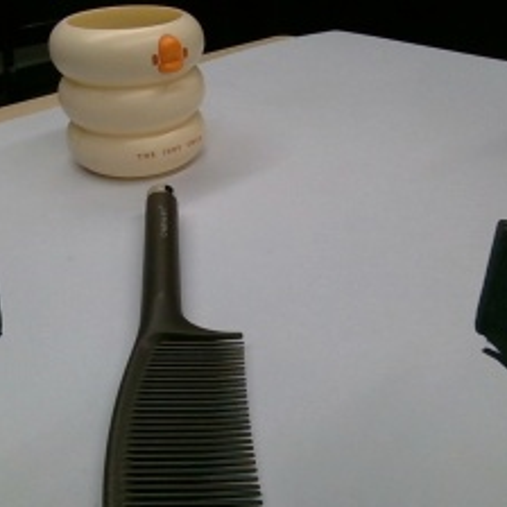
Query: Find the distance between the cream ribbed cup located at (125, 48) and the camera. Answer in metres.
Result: 0.29 m
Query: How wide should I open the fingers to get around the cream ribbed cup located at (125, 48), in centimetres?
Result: 9 cm
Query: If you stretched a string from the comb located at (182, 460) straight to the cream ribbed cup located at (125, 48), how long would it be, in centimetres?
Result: 23 cm
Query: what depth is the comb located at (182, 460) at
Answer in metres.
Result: 0.17 m
